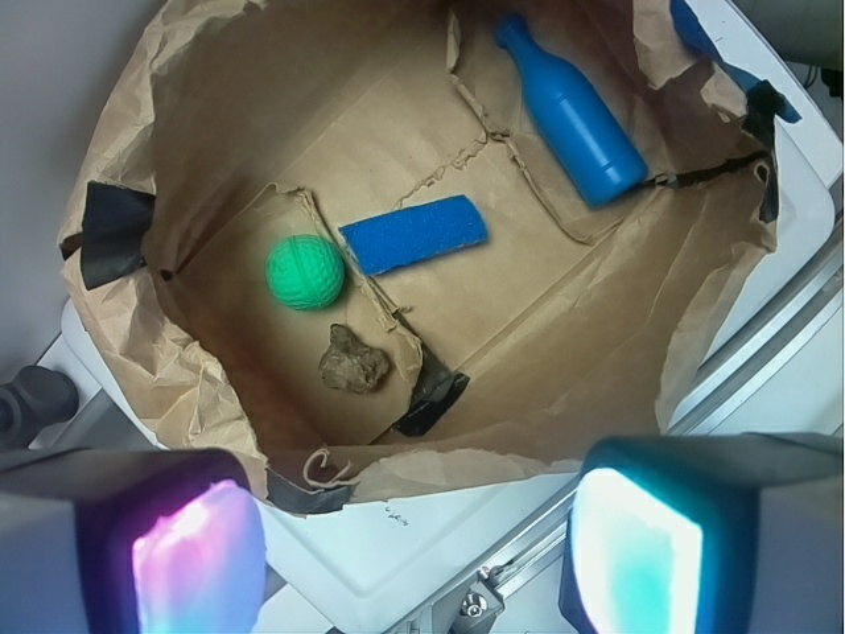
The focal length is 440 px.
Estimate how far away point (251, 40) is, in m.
0.194
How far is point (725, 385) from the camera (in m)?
0.243
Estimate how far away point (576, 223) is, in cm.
23.6
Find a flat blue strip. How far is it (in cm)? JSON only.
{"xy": [413, 235], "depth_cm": 22.5}
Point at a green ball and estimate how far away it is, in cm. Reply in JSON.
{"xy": [306, 271], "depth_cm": 21.3}
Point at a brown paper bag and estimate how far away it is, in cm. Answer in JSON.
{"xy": [200, 144], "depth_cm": 21.9}
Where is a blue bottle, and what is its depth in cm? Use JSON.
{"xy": [571, 111], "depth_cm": 21.1}
